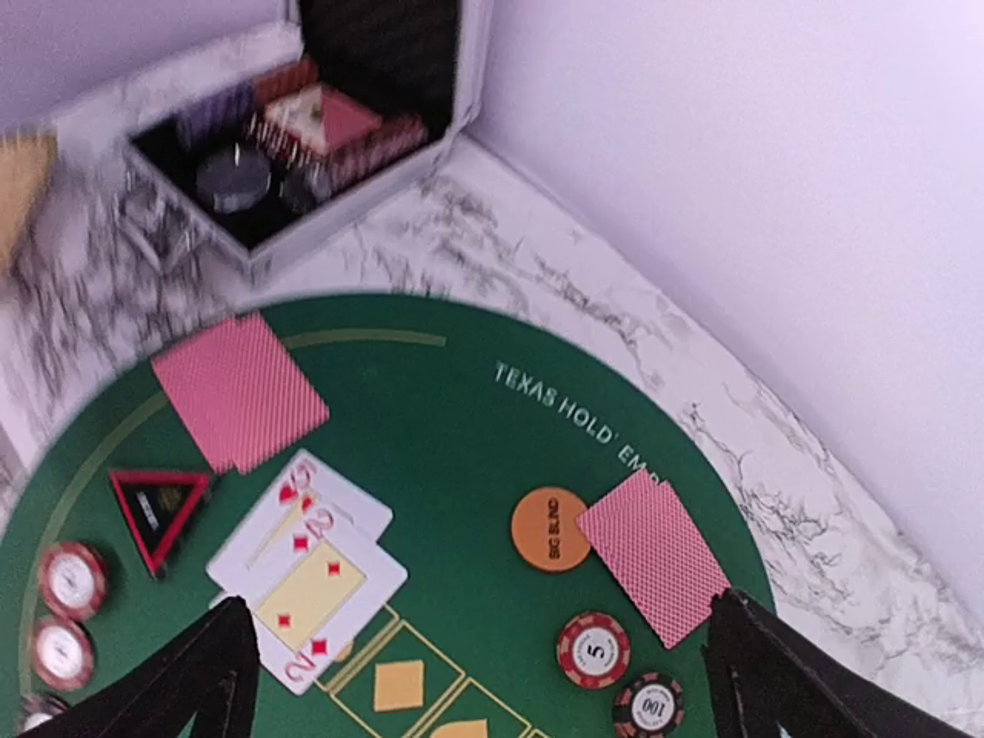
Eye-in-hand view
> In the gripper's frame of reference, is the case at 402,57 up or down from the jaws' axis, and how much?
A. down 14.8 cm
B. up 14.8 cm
B
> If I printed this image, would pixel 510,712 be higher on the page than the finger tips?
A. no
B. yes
A
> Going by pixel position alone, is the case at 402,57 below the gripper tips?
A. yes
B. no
B
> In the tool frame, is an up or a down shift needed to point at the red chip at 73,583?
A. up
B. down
B
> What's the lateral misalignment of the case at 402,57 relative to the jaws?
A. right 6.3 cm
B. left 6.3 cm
B
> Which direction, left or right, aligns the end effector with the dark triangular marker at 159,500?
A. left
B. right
A
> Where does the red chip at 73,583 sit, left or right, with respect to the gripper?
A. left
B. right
A
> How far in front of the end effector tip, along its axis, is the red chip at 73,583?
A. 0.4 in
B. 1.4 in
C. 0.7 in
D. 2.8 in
D
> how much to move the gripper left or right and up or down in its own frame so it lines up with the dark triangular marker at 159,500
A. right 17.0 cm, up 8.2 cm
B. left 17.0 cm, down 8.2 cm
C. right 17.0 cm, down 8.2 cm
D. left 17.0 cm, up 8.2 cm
B
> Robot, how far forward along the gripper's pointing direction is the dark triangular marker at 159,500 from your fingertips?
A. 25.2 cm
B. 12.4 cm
B
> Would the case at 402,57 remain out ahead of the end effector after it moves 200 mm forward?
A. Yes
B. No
A
